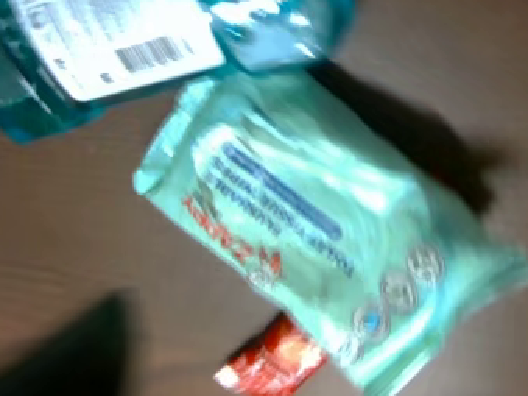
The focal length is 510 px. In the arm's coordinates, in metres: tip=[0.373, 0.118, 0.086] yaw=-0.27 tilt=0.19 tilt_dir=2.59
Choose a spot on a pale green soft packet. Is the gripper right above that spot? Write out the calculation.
Pale green soft packet: pixel (268, 172)
Spot straight below the gripper: (379, 160)
Error right in the picture ≈ -0.037 m
Error up in the picture ≈ -0.006 m
Picture right, in the arm's axes = (cos(yaw), sin(yaw)) = (cos(-0.27), sin(-0.27)) = (0.964, -0.267)
Picture up, in the arm's axes = (-sin(yaw), cos(yaw)) = (0.267, 0.964)
Move = error right × picture right + error up × picture up = -0.037 × (0.964, -0.267) + (-0.006) × (0.267, 0.964) = (-0.037, 0.004) m
Target = tip + move = (0.373, 0.118) + (-0.037, 0.004) = (0.336, 0.122) m
Length of the move = √((-0.037)² + 0.004²) = 0.037 m
Lined up (within 0.02 m)? 0.037 ≥ 0.02, so no
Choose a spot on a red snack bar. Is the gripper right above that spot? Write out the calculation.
Red snack bar: pixel (265, 373)
Spot straight below the gripper: (379, 160)
Error right in the picture ≈ -0.050 m
Error up in the picture ≈ -0.118 m
Picture right, in the arm's axes = (cos(yaw), sin(yaw)) = (cos(-0.27), sin(-0.27)) = (0.964, -0.267)
Picture up, in the arm's axes = (-sin(yaw), cos(yaw)) = (0.267, 0.964)
Move = error right × picture right + error up × picture up = -0.050 × (0.964, -0.267) + (-0.118) × (0.267, 0.964) = (-0.080, -0.100) m
Target = tip + move = (0.373, 0.118) + (-0.080, -0.100) = (0.293, 0.018) m
Length of the move = √((-0.080)² + (-0.100)²) = 0.128 m
Lined up (within 0.02 m)? 0.128 ≥ 0.02, so no
